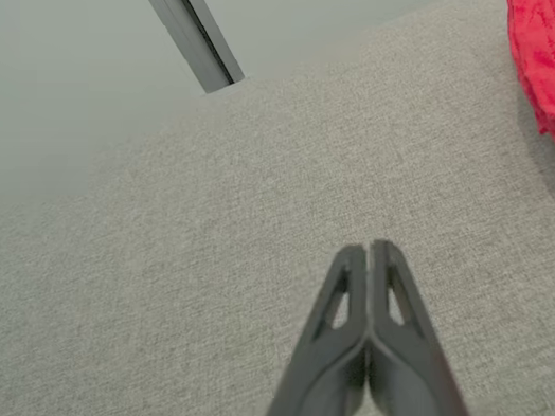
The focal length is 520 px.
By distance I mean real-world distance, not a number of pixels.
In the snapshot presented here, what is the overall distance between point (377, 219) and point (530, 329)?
85 mm

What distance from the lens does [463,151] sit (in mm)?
235

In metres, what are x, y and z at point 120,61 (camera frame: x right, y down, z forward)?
(-0.222, -0.211, 0.791)

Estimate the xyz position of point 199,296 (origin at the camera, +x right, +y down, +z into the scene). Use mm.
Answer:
(-34, 39, 240)

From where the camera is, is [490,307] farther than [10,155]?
No

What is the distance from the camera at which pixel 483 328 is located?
0.547ft

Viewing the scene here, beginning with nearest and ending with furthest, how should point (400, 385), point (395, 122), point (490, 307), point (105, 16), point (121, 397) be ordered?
point (400, 385)
point (490, 307)
point (121, 397)
point (395, 122)
point (105, 16)

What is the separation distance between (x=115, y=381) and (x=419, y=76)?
22.9cm

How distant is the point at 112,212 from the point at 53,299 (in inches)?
2.65

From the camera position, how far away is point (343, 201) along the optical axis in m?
0.246

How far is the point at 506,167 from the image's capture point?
0.705ft

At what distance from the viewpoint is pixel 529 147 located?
0.218 m

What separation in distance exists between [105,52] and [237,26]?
191 millimetres

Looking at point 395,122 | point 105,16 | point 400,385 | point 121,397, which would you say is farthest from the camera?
point 105,16

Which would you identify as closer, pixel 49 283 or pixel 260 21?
pixel 49 283

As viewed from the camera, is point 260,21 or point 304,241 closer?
point 304,241

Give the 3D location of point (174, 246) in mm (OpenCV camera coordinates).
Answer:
(-52, 19, 278)

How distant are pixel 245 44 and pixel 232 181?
523 mm

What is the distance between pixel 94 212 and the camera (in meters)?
0.350

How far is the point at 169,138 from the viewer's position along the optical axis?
0.406m

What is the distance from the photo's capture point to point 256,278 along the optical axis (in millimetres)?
232

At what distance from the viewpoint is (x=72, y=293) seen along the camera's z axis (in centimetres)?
28.6

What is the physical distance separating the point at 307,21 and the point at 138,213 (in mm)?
525
